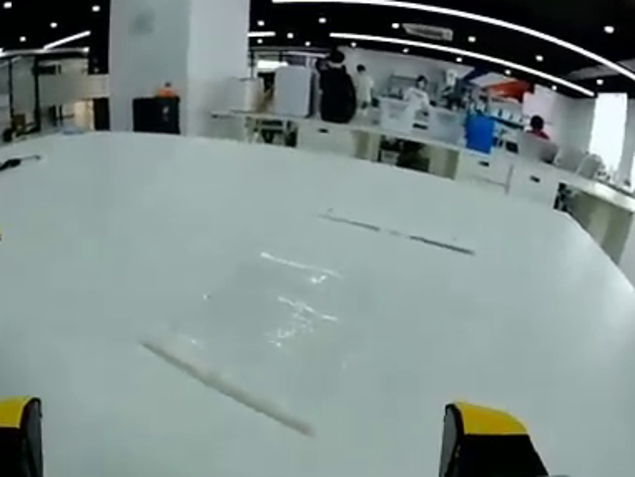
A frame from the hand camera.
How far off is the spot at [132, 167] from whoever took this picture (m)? Maybe 0.843 m.
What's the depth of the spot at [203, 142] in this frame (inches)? Estimated at 49.3 in.
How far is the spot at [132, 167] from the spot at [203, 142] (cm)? roughly 44.9 cm
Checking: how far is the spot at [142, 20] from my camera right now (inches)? Estimated at 89.0 in.
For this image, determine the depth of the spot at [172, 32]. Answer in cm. The spot at [172, 32] sits about 225.4 cm away.
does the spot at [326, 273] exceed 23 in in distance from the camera No.
